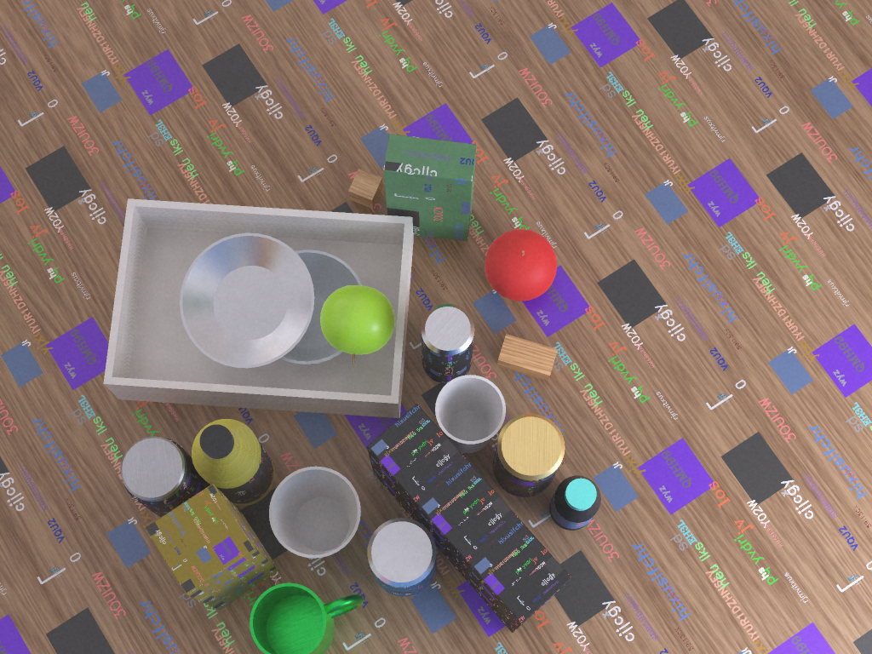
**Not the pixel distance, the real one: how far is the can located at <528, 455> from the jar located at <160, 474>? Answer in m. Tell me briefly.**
Estimated: 0.35 meters.

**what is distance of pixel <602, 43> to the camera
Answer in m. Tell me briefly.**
Estimated at 1.64 meters.

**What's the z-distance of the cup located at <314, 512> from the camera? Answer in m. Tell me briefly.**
I'd say 1.50 meters.

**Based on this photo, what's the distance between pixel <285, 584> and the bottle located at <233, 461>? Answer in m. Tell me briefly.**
Somewhere around 0.13 meters.

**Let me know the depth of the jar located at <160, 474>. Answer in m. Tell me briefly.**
I'd estimate 1.37 meters.

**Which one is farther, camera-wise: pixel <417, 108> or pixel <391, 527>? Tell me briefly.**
Pixel <417, 108> is further away.

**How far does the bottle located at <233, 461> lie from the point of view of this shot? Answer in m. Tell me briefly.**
Depth: 1.35 meters.

